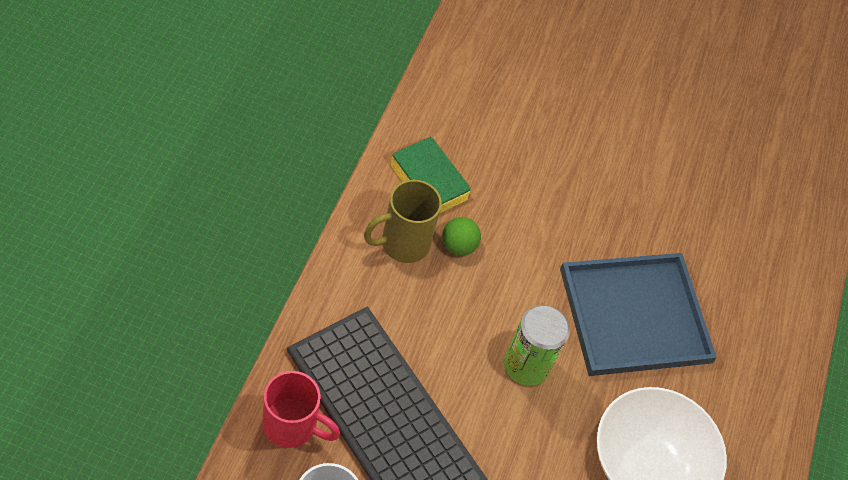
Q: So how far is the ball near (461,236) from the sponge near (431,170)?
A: 13 cm
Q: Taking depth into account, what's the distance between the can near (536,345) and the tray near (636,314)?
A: 25 cm
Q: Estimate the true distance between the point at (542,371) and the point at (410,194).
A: 32 cm
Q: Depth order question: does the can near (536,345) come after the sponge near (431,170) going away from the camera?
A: no
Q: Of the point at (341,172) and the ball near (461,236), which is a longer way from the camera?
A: the point at (341,172)
